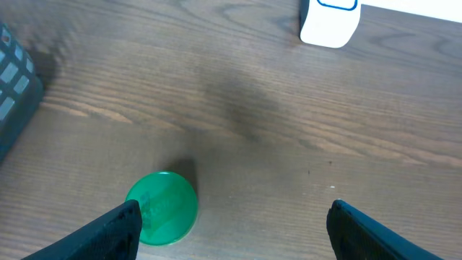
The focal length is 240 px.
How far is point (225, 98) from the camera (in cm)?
35.8
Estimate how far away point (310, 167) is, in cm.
33.2
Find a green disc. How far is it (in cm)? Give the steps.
Location: (162, 191)
Endpoints: (152, 173), (176, 240)
Span in the image = √((176 − 152)² + (240 − 173)²) = 71 px
True span ≈ 6.3 cm
Distance from the camera = focal length × true span ÷ span in the image = 240 × 6.3 ÷ 71 = 21.3 cm
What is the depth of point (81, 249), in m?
0.062
